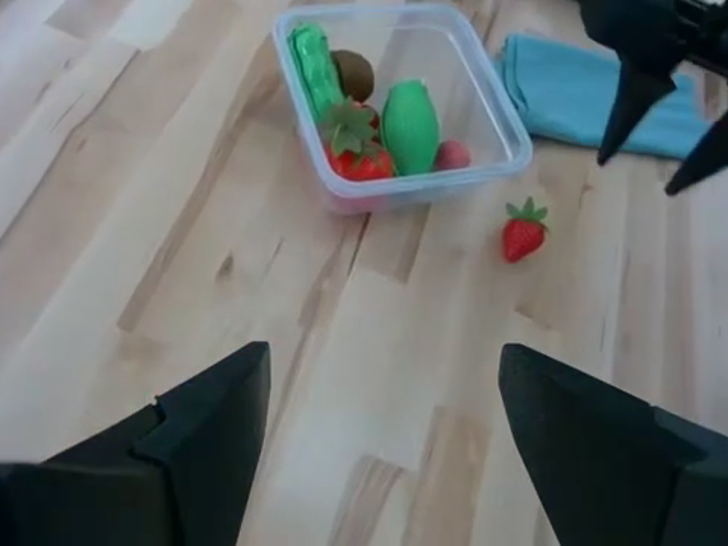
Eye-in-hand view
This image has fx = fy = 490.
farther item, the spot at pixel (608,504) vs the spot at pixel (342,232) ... spot at pixel (342,232)
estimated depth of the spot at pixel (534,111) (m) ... 0.473
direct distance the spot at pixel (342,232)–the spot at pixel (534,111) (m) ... 0.234
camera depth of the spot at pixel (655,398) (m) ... 0.395
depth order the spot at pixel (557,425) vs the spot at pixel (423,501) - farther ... spot at pixel (423,501)
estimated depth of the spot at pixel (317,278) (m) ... 0.363
